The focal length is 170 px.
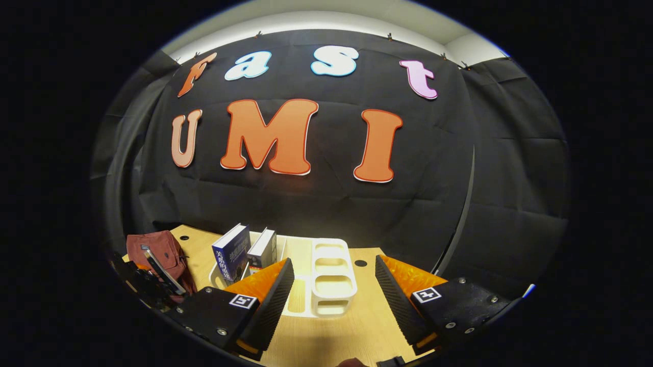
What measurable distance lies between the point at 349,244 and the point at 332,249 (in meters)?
0.295

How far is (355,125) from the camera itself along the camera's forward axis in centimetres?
52.7

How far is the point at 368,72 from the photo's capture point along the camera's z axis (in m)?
0.488

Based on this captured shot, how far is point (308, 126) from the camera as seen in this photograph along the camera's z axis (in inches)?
20.31

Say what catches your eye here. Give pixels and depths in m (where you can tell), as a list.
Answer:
- bookshelf (329,275): 0.316 m
- schoolbag (158,250)
- books (232,252): 0.302 m

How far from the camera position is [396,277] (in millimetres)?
96

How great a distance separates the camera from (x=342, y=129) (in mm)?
528

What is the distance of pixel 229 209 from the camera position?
59.8 centimetres

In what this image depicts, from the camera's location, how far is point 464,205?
0.583 metres

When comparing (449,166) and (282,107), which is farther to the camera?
(449,166)

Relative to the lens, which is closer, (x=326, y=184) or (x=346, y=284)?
(x=346, y=284)

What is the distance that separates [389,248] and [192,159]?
1004 mm

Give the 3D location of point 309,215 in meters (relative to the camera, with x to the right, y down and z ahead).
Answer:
(-0.072, 0.120, 0.619)

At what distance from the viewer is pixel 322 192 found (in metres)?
0.584

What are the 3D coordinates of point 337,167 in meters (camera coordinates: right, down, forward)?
(0.034, -0.080, 0.559)

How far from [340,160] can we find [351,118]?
17.6 cm

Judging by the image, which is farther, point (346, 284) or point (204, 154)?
point (204, 154)

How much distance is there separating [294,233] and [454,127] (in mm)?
911
